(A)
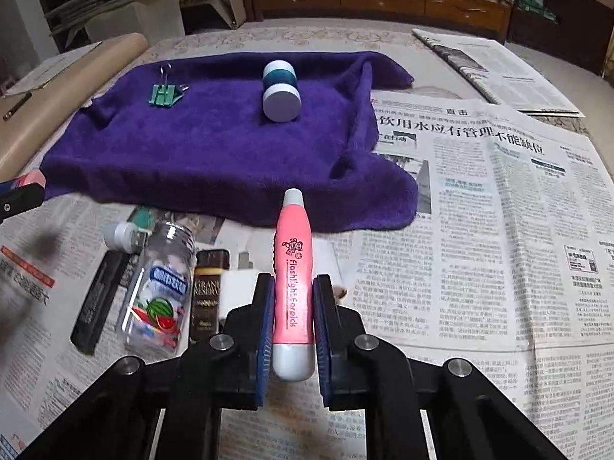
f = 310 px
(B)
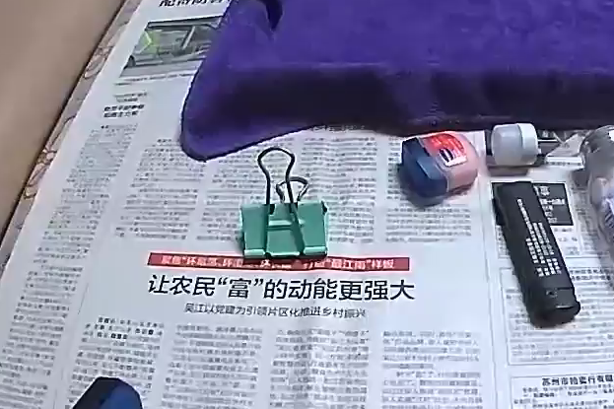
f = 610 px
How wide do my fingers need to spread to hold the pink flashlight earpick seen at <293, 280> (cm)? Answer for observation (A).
That'd be about 1.5 cm.
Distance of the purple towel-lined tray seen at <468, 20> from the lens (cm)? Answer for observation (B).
Somewhere near 42.4 cm.
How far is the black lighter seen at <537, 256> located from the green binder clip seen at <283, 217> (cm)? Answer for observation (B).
It's about 12.5 cm.
